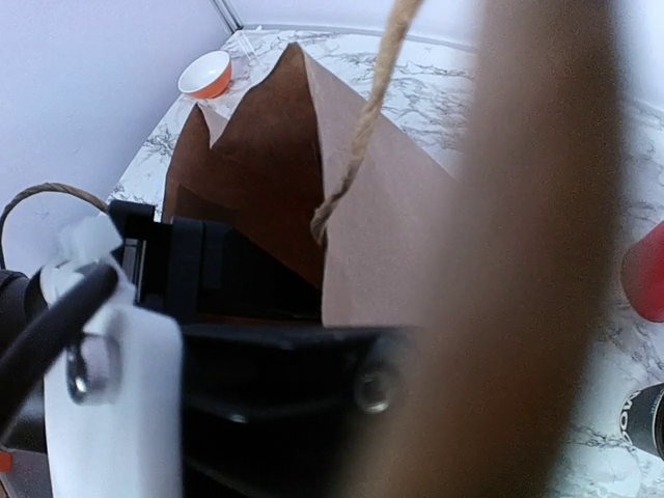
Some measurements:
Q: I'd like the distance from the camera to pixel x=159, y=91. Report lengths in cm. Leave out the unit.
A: 70.4
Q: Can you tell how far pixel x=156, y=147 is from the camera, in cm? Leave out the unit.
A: 65.6
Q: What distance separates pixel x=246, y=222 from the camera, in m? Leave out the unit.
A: 0.196
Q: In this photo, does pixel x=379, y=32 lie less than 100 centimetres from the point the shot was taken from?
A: yep
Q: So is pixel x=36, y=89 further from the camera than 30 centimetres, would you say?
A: yep
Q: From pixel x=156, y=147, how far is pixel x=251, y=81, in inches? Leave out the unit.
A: 9.2
